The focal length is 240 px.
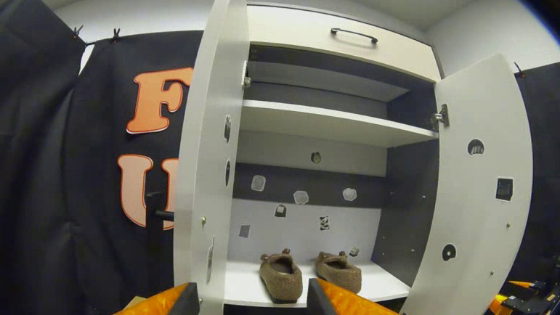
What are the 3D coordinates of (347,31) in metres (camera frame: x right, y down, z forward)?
(0.183, -0.371, 0.501)

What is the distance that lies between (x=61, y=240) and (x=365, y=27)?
135.5cm

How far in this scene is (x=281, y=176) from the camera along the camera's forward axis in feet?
2.40

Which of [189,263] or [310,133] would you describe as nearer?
[189,263]

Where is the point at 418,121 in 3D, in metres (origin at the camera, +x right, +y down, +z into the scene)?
(0.431, -0.135, 0.621)

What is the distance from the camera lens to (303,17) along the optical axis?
1.686 feet

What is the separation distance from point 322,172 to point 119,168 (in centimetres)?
79.8

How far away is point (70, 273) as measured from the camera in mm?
550

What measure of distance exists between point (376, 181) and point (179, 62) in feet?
3.21

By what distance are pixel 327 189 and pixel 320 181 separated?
3.6 cm

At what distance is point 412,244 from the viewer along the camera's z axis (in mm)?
545

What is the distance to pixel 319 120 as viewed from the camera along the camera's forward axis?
0.54m

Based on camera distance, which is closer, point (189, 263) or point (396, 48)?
point (189, 263)

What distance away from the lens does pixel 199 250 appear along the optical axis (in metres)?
0.19

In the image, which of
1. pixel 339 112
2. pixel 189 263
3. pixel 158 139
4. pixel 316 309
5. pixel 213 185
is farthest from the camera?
pixel 158 139

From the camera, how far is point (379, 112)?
0.81 metres

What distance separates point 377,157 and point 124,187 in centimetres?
98.6

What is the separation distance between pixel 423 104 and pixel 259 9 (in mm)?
558

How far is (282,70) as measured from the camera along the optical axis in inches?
26.09

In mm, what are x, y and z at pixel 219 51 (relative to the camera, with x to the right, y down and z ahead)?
(-56, -122, 205)

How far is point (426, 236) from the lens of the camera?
1.633ft

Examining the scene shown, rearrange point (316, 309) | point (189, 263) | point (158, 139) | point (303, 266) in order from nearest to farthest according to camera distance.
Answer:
point (316, 309) → point (189, 263) → point (303, 266) → point (158, 139)
